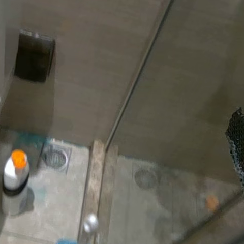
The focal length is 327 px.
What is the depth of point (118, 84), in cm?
91.4
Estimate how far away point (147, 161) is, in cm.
112.3
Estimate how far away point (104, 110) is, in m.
1.00
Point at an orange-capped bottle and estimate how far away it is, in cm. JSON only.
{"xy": [14, 181], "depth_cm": 81.3}
